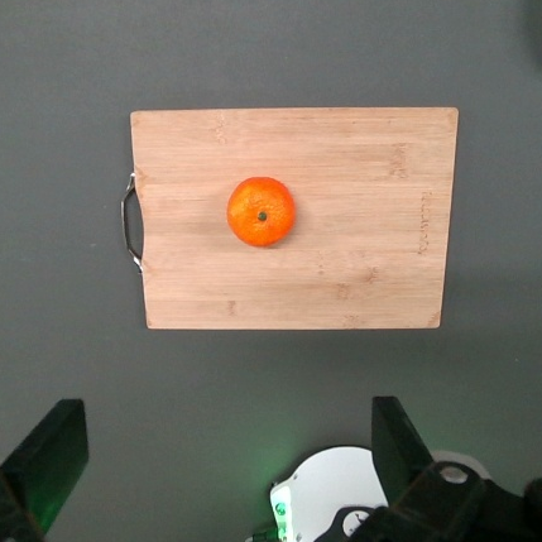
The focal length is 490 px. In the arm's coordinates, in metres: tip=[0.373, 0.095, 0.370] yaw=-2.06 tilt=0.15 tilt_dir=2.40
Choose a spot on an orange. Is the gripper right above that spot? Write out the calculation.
Orange: pixel (262, 204)
Where the gripper would land: (262, 233)
Error right in the picture ≈ 0.000 m
Error up in the picture ≈ 0.027 m
Picture right, in the arm's axes = (cos(yaw), sin(yaw)) = (cos(-2.06), sin(-2.06)) = (-0.470, -0.883)
Picture up, in the arm's axes = (-sin(yaw), cos(yaw)) = (0.883, -0.470)
Move = error right × picture right + error up × picture up = 0.000 × (-0.470, -0.883) + 0.027 × (0.883, -0.470) = (0.024, -0.013) m
Goal = tip + move = (0.373, 0.095) + (0.024, -0.013) = (0.397, 0.082) m
Distance to move = √(0.024² + (-0.013)²) = 0.027 m
Lined up (within 0.02 m)? 0.027 ≥ 0.02, so no
